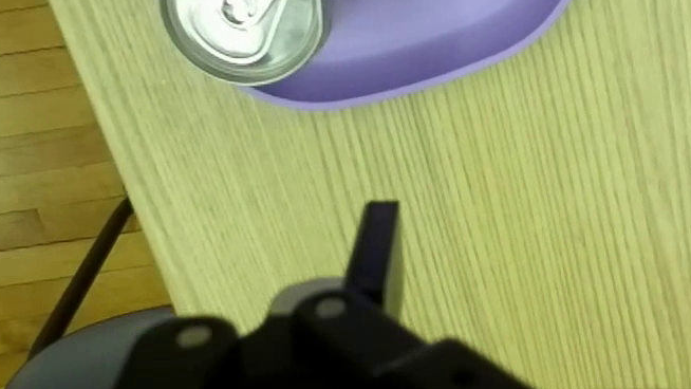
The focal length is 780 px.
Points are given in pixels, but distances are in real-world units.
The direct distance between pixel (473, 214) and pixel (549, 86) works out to eight centimetres.
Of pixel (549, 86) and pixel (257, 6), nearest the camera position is pixel (257, 6).
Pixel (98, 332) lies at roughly eighty-two centimetres from the camera.
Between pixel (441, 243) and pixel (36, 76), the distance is ninety-eight centimetres.
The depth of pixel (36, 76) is one hundred twenty-two centimetres.
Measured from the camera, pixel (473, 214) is thirty-nine centimetres away.
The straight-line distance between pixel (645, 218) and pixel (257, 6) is twenty-three centimetres.
